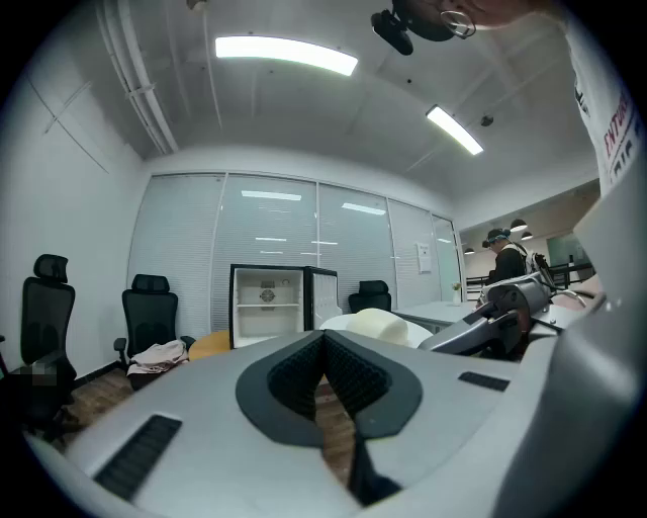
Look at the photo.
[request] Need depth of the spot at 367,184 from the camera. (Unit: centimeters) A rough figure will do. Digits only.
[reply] 203
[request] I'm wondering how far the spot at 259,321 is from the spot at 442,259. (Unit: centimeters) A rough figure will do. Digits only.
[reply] 294
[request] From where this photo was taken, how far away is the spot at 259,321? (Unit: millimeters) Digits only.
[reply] 880
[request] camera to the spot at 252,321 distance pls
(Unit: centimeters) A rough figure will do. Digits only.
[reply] 86
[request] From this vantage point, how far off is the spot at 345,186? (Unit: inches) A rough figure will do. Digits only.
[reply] 74
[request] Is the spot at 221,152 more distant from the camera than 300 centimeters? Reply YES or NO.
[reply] NO
